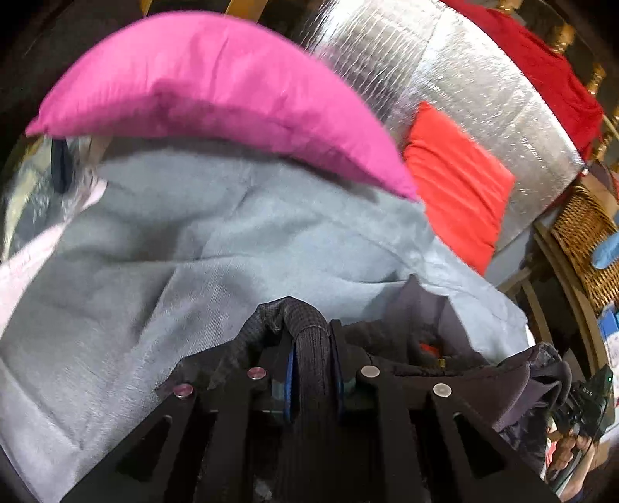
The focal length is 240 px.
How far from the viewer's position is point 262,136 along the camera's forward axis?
184 mm

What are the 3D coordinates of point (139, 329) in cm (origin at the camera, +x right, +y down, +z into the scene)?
(-14.0, 5.5, 15.3)

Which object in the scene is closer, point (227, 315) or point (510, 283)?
point (227, 315)

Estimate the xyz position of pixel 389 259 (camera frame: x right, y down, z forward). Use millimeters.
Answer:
(106, -5, 306)

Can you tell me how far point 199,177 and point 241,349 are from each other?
0.679ft

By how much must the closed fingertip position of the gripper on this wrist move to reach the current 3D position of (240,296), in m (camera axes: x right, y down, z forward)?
(-0.063, -0.004, 0.077)

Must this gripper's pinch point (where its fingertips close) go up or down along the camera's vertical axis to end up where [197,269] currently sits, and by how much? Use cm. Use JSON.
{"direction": "up", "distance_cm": 2.9}

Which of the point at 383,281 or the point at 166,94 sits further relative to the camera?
the point at 383,281

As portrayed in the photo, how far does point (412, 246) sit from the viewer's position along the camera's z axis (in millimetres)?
351

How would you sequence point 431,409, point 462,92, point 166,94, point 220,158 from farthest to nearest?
point 462,92, point 220,158, point 166,94, point 431,409

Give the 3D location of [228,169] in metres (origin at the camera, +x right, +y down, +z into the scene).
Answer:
(-0.094, -0.107, 0.247)

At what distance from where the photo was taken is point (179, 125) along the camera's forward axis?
153mm

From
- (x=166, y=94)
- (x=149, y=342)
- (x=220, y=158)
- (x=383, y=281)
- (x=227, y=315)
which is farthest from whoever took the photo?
(x=383, y=281)

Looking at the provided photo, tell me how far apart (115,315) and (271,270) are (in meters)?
0.16

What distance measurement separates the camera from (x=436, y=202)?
0.51 metres

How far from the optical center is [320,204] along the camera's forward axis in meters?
0.29

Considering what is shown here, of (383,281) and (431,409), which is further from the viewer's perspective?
(383,281)

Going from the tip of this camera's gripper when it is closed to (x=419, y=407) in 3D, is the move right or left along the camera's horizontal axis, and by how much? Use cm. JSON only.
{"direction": "right", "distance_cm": 3.7}

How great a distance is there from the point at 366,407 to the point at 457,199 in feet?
2.03

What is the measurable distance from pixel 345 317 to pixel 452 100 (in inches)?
26.47

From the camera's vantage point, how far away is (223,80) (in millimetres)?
134

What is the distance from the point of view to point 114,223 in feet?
0.66

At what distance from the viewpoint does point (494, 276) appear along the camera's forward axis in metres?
0.85

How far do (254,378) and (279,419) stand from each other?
1.7cm

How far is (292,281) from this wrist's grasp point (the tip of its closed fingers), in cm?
11.6

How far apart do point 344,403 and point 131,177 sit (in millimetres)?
303

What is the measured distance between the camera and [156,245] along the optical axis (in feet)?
0.69
